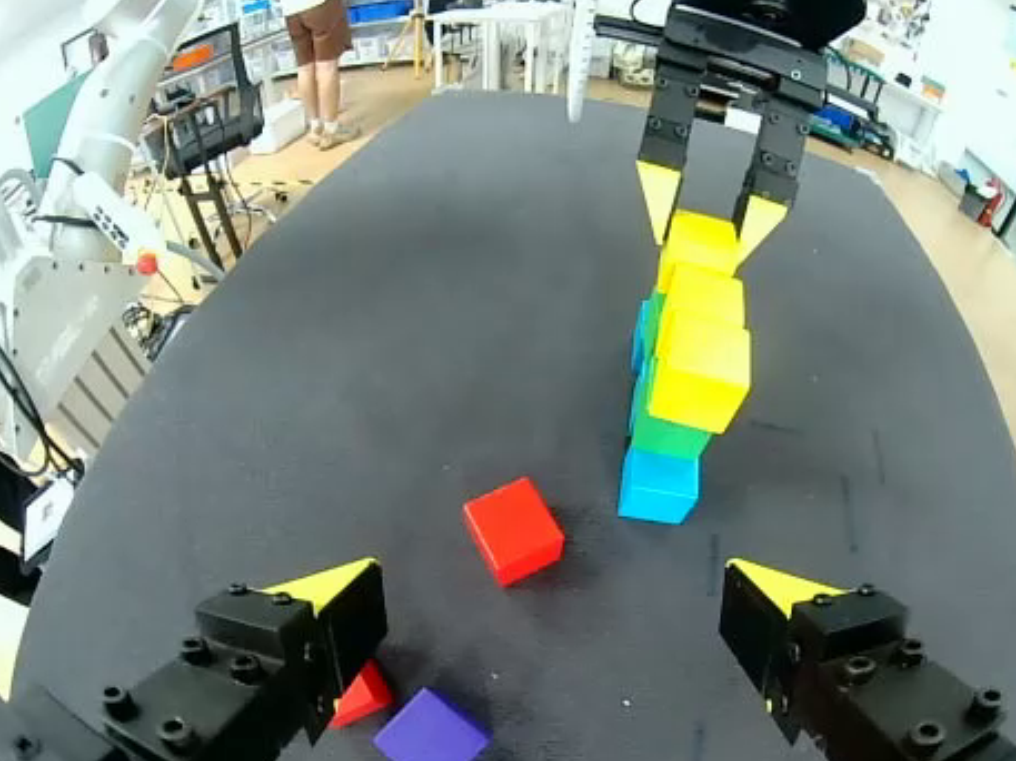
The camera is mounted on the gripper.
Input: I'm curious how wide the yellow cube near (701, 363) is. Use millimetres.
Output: 32mm
